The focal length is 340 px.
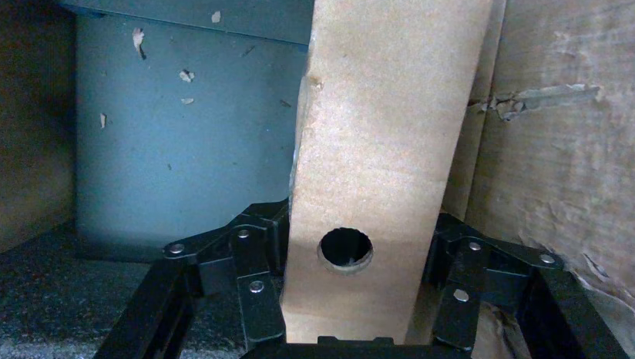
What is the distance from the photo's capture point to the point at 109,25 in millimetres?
260

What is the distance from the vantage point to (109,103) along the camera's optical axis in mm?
271

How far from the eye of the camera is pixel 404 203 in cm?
12.1

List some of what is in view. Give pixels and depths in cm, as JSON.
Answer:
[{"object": "box", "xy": [383, 135], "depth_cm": 11.6}]

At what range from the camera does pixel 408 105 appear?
11.4 cm

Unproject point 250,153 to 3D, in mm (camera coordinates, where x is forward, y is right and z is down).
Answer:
(287, -57, -22)

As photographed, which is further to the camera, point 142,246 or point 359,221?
point 142,246

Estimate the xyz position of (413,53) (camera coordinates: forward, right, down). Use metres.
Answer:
(0.111, 0.032, -0.041)

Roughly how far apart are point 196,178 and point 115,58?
4.40 inches

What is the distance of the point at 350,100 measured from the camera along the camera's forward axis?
0.114 m

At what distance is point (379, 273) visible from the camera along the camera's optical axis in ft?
0.417

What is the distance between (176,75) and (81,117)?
8.6 centimetres

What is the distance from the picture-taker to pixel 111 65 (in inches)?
10.42

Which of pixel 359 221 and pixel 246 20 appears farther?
pixel 246 20

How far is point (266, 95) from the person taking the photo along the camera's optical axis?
27.8cm

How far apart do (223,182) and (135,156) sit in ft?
0.248

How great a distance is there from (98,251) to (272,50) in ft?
0.749
